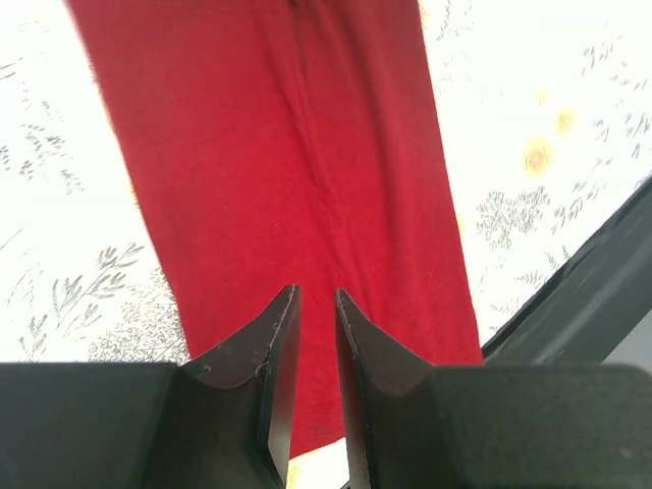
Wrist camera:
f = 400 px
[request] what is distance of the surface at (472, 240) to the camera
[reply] 348 millimetres
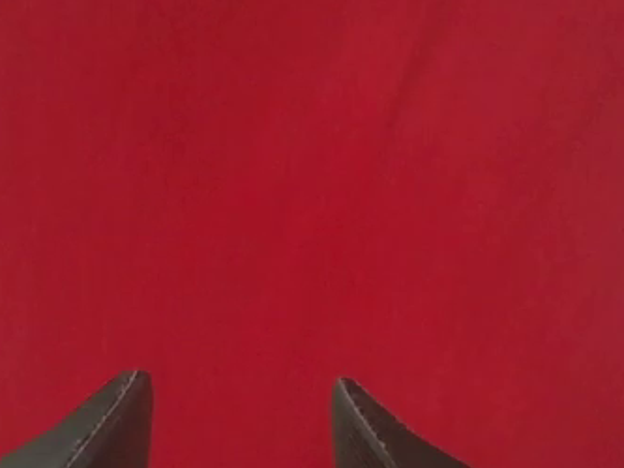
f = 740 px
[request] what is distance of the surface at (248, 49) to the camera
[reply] 278 millimetres
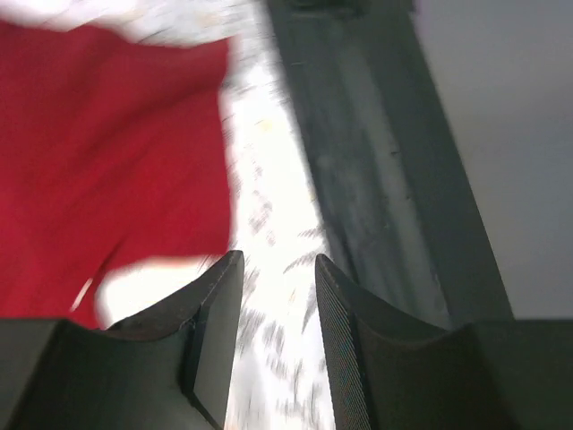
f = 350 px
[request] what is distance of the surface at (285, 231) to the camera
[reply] 257 millimetres
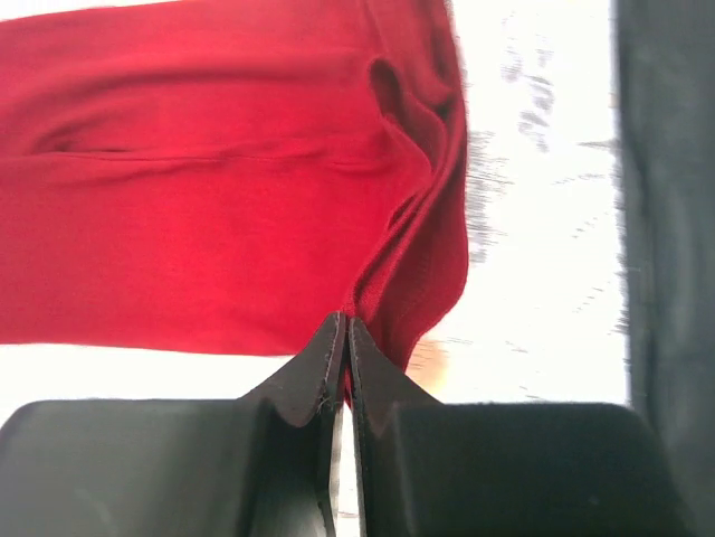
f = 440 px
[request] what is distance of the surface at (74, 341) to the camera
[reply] 288 millimetres
